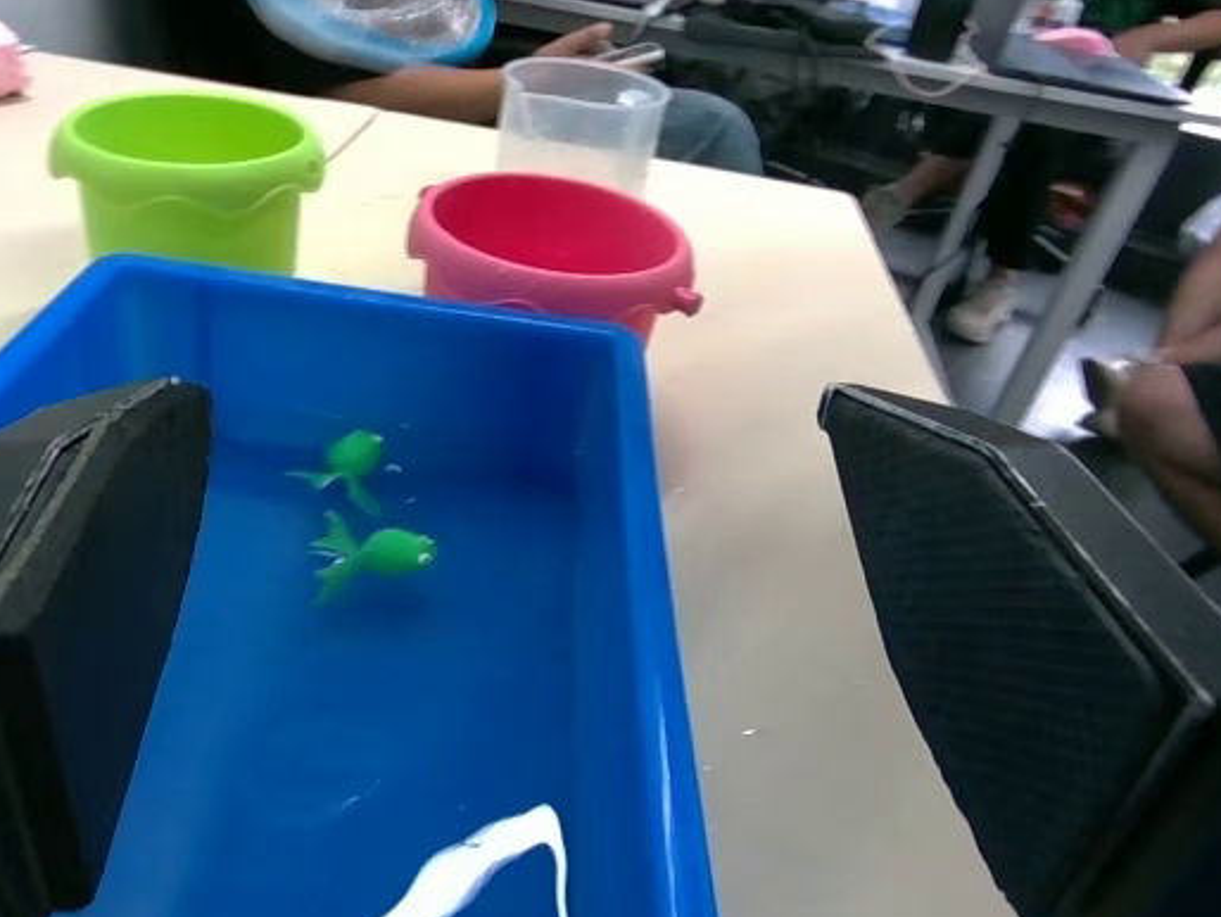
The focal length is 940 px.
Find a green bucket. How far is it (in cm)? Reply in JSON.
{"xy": [200, 176], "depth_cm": 37.0}
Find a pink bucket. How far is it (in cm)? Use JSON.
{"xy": [571, 248], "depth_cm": 42.0}
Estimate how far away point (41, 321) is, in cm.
28.8
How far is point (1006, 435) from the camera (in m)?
0.077
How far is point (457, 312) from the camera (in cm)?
31.5
